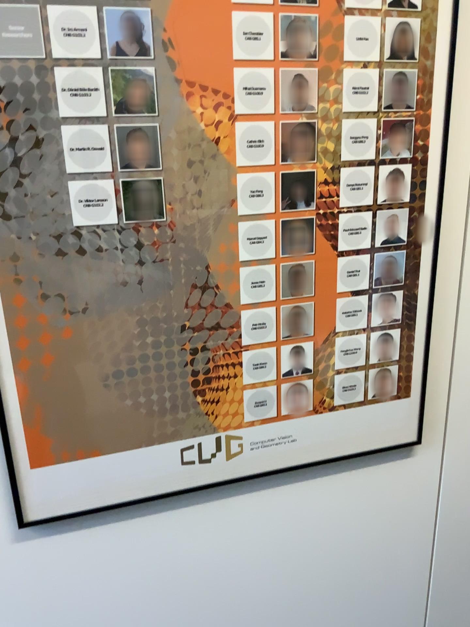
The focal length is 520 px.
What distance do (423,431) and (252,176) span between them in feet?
2.54

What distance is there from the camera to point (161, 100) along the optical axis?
892 mm

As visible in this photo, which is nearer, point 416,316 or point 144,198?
point 144,198

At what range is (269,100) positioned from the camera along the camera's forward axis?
94cm

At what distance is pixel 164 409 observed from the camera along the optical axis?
1.05 metres

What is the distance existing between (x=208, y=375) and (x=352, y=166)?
50 centimetres

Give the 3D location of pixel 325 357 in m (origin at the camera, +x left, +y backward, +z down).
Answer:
(-0.20, -1.13, 0.11)

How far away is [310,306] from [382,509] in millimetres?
612

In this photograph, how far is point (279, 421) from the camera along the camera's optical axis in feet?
3.75

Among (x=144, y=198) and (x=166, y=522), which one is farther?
(x=166, y=522)

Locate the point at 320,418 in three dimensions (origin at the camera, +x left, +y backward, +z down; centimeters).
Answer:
(-19, -117, 25)

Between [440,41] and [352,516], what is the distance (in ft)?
3.56

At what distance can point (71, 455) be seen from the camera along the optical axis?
102cm

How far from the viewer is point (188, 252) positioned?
0.98 m

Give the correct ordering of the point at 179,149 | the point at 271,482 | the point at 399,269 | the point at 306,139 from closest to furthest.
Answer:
the point at 179,149
the point at 306,139
the point at 399,269
the point at 271,482

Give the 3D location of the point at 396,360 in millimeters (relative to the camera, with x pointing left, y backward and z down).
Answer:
(-371, -1191, 122)

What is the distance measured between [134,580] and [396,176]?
104cm

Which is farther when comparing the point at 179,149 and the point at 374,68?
the point at 374,68

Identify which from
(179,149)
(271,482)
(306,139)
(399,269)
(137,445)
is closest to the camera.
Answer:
(179,149)

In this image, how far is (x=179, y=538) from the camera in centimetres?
117

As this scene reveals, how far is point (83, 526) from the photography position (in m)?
1.09

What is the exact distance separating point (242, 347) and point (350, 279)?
0.27 m

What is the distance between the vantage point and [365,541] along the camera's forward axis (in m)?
1.34
